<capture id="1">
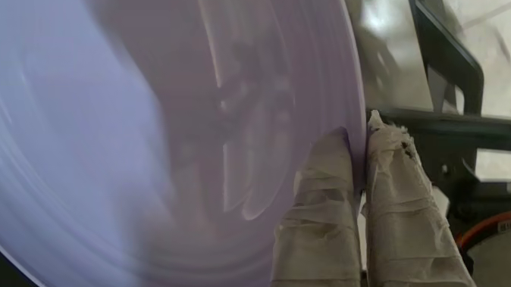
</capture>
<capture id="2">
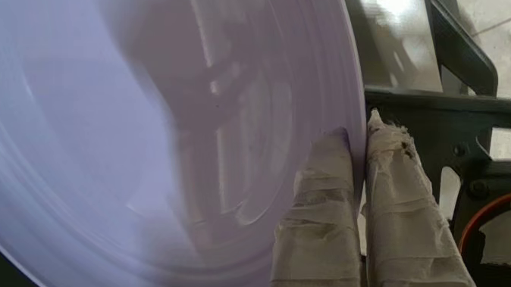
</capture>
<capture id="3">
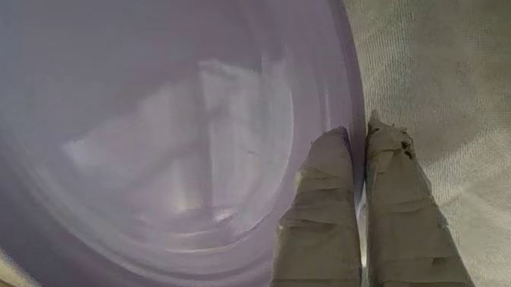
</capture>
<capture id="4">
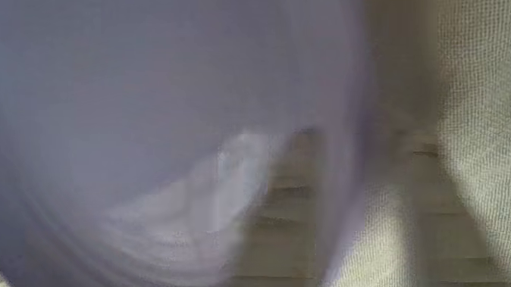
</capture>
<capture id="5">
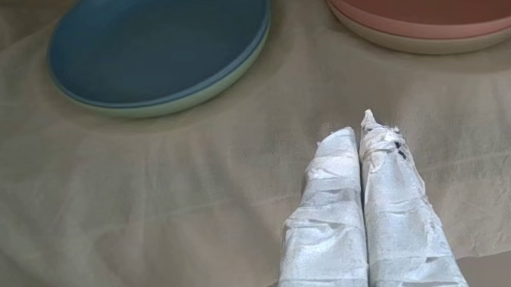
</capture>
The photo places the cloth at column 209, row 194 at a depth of 37.7 cm.
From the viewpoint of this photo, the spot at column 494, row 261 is 47.4 cm away.
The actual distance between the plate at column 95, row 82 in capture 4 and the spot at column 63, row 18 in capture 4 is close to 2.6 cm.
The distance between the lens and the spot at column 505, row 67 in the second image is 62.6 cm.
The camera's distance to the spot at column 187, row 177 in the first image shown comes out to 20.4 cm.
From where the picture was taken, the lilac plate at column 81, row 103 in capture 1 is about 21.1 cm away.
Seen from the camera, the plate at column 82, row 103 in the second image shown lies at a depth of 22.0 cm.
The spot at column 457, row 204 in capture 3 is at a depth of 14.7 cm.
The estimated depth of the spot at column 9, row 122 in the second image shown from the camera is 22.0 cm.
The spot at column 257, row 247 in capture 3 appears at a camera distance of 18.8 cm.
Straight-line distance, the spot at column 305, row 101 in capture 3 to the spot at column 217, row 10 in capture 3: 4.3 cm.
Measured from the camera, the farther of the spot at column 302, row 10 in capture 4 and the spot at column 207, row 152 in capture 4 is the spot at column 207, row 152 in capture 4.
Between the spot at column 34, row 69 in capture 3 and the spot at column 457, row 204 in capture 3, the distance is 17.4 cm.
